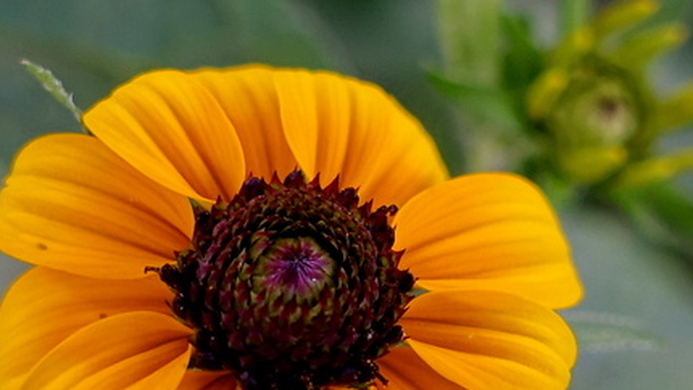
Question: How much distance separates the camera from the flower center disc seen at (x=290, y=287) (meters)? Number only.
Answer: 0.11

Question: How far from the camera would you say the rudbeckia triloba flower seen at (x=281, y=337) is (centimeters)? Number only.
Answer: 11

